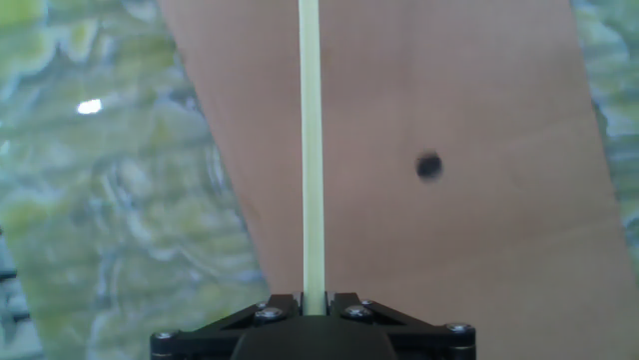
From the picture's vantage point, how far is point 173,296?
0.389m

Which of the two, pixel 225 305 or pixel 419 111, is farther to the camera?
pixel 225 305

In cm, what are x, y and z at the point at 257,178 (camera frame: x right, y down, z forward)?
(-5.3, 0.2, 36.3)

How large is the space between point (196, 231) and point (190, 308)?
0.069m

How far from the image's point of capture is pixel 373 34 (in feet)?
1.121

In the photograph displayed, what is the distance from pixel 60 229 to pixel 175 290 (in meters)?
0.108

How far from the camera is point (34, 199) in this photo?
376 mm

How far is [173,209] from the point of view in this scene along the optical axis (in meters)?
0.375

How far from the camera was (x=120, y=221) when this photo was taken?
0.378 meters

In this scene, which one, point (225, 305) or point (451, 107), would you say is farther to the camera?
point (225, 305)

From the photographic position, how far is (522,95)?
34.9 centimetres

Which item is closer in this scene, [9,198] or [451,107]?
[451,107]

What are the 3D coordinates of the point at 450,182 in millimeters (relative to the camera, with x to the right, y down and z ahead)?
(103, 5, 361)

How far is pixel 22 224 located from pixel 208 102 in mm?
191

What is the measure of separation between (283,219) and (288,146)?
60 millimetres

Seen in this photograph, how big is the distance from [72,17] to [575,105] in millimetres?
394

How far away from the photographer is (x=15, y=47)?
35.3 centimetres

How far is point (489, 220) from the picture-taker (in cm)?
36.6

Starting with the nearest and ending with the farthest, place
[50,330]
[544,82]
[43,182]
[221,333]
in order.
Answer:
[221,333]
[544,82]
[43,182]
[50,330]

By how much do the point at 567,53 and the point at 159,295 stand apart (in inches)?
15.06

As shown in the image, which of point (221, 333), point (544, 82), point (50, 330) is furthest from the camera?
point (50, 330)

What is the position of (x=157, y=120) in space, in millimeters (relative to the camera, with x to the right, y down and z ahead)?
(-132, -44, 362)

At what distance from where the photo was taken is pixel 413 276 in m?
0.374
